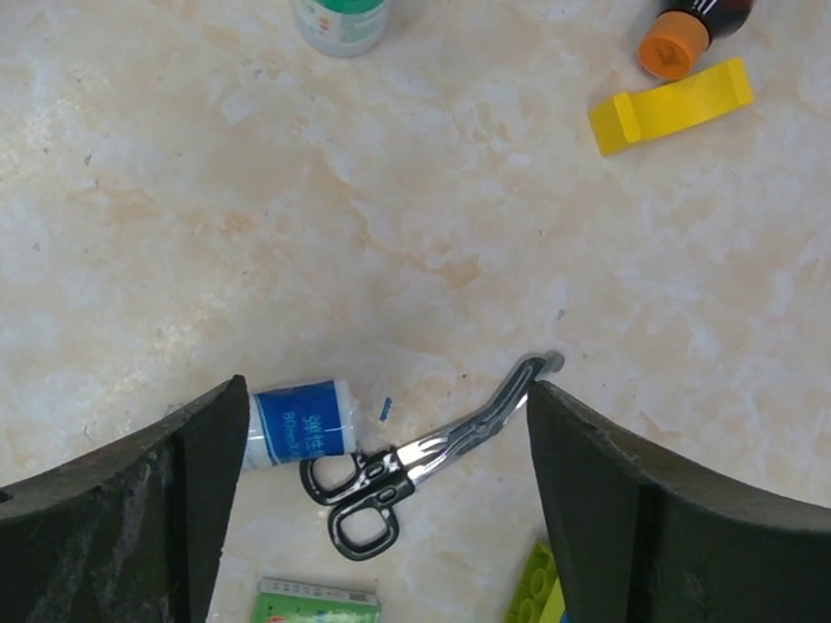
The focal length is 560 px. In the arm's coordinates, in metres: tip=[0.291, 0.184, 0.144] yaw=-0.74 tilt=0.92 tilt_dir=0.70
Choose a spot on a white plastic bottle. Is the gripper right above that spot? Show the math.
White plastic bottle: at (342, 25)
Going straight down, the gripper lands at: (345, 367)
Error right in the image ≈ -0.007 m
Error up in the image ≈ 0.151 m
Image right, in the arm's axes = (cos(yaw), sin(yaw)) = (cos(-0.74), sin(-0.74)) = (0.738, -0.674)
Image up, in the arm's axes = (-sin(yaw), cos(yaw)) = (0.674, 0.738)
Move = error right · image right + error up · image up = -0.007 · (0.738, -0.674) + 0.151 · (0.674, 0.738) = (0.097, 0.116) m
Goal = tip + move = (0.291, 0.184) + (0.097, 0.116) = (0.388, 0.300) m
Distance to move = √(0.097² + 0.116²) = 0.151 m
Lined up (within 0.02 m)? 0.151 ≥ 0.02, so no
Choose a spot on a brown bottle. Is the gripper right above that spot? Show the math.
Brown bottle: at (678, 26)
Going straight down, the gripper lands at: (345, 367)
Error right in the image ≈ 0.153 m
Error up in the image ≈ 0.165 m
Image right, in the arm's axes = (cos(yaw), sin(yaw)) = (cos(-0.74), sin(-0.74)) = (0.738, -0.674)
Image up, in the arm's axes = (-sin(yaw), cos(yaw)) = (0.674, 0.738)
Move = error right · image right + error up · image up = 0.153 · (0.738, -0.674) + 0.165 · (0.674, 0.738) = (0.224, 0.019) m
Goal = tip + move = (0.291, 0.184) + (0.224, 0.019) = (0.515, 0.203) m
Distance to move = √(0.224² + 0.019²) = 0.225 m
Lined up (within 0.02 m)? 0.225 ≥ 0.02, so no
